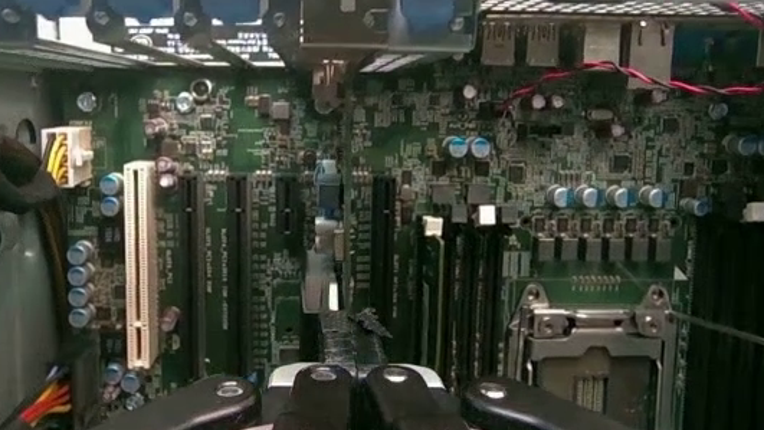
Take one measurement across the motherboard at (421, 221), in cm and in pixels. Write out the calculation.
Actual span ≈ 27.3 cm
Endpoints: (69, 205), (693, 235)
Apparent span = √((693 − 69)² + (235 − 205)²) = 625 px
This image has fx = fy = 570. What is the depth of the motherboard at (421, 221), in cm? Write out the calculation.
Distance from the camera = focal length × actual span ÷ apparent span = 570 × 27.3 ÷ 625 = 24.9 cm
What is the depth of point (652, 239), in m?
0.245
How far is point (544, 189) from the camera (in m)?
0.244
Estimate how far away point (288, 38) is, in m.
0.131
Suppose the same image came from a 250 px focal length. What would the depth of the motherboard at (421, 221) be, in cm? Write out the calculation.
Distance from the camera = focal length × actual span ÷ apparent span = 250 × 27.3 ÷ 625 = 10.9 cm
